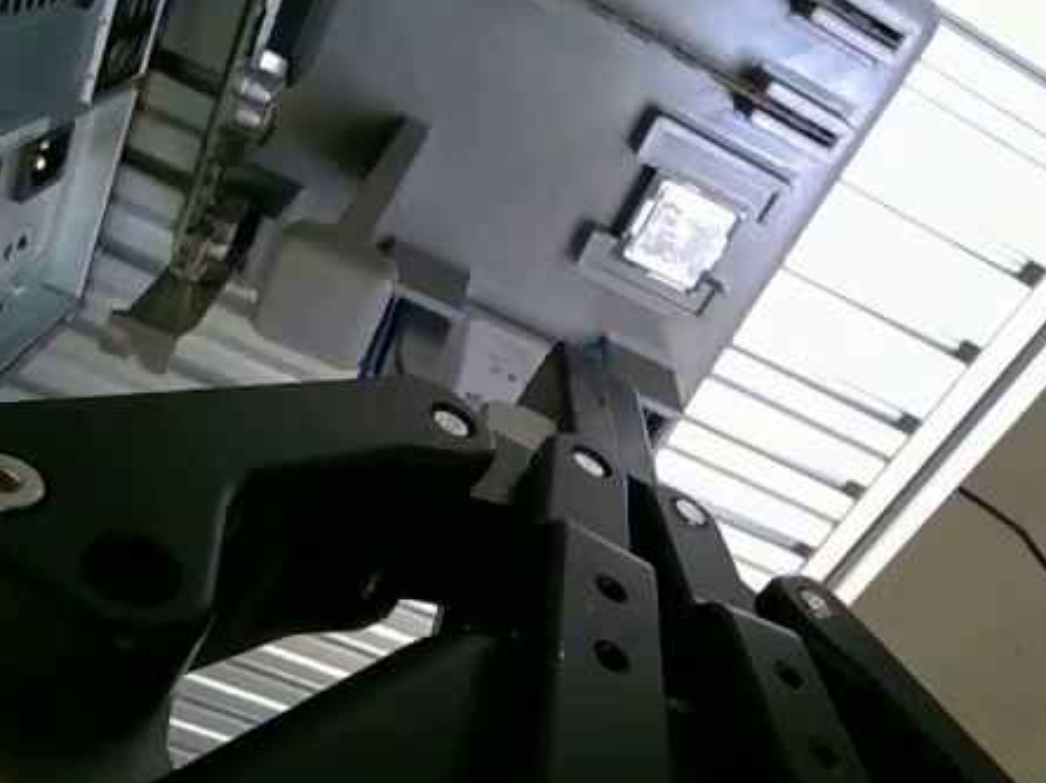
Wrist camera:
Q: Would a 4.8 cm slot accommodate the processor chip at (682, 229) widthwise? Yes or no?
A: yes
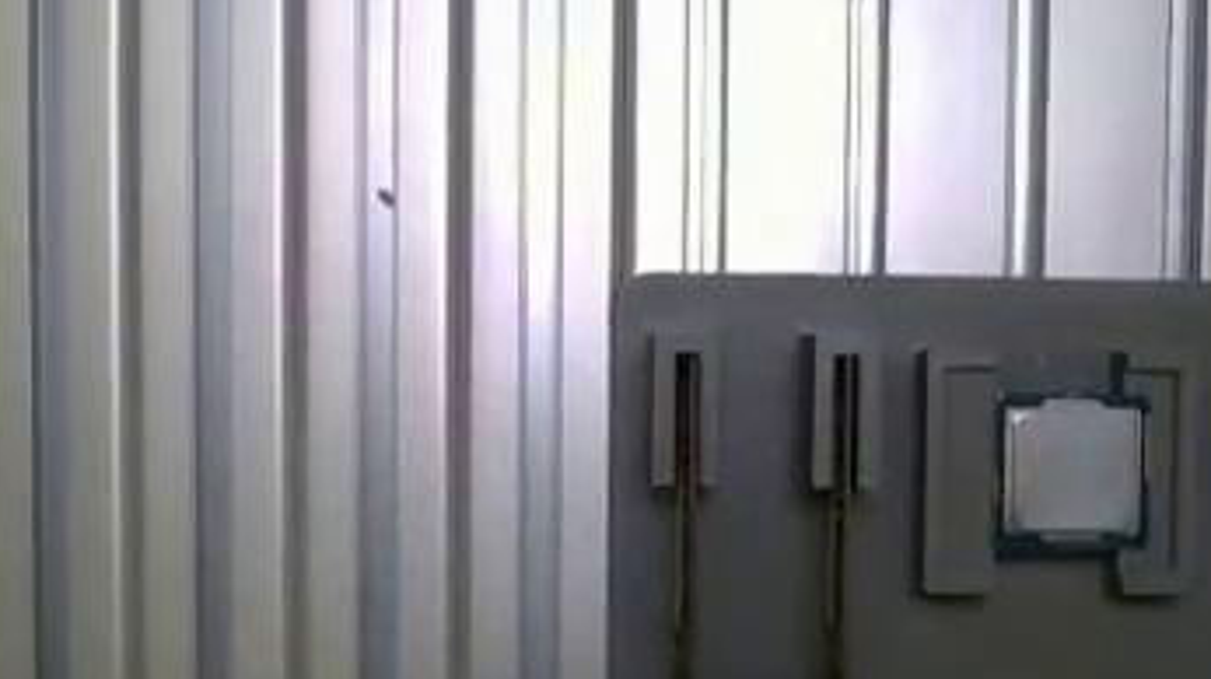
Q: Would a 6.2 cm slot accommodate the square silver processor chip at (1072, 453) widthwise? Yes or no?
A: yes
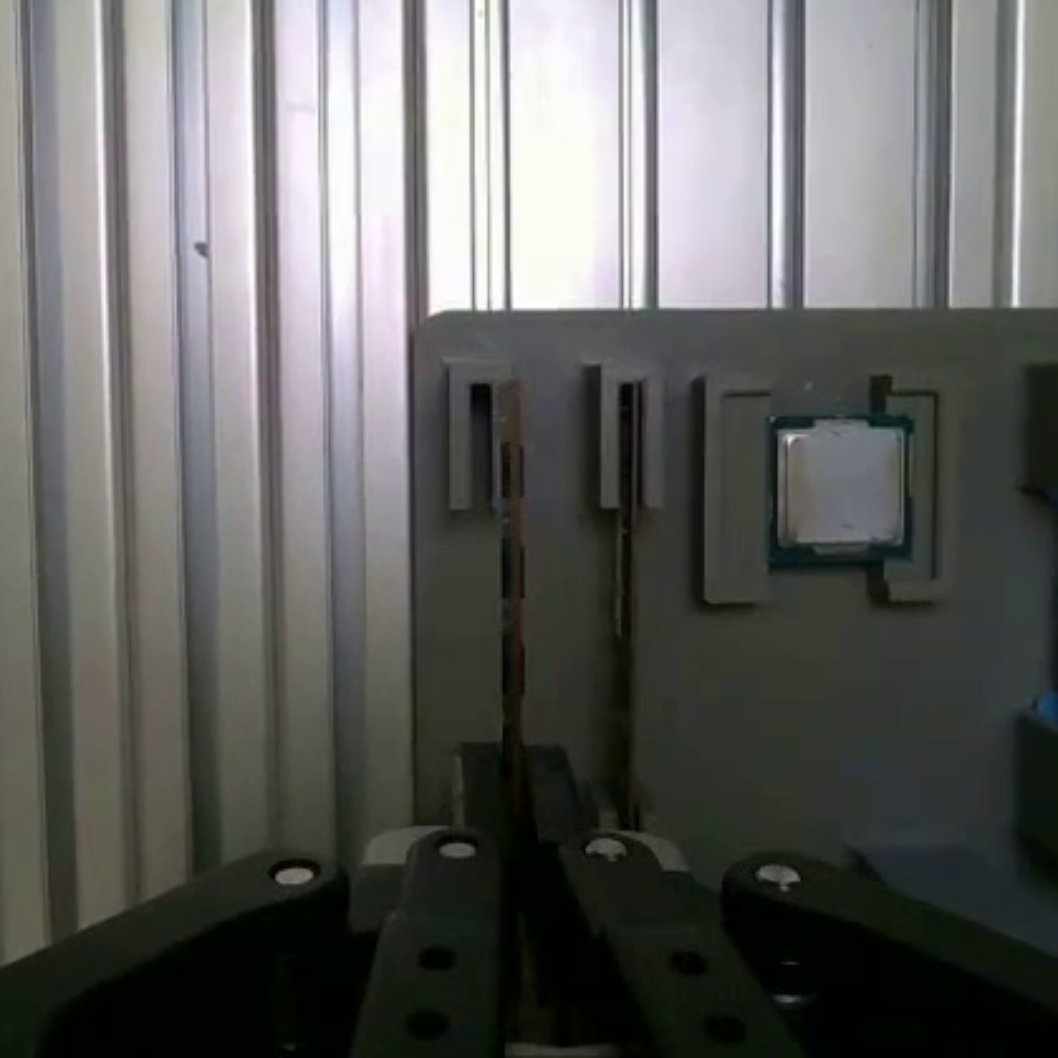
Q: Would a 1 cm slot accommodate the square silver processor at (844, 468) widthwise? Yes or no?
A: no
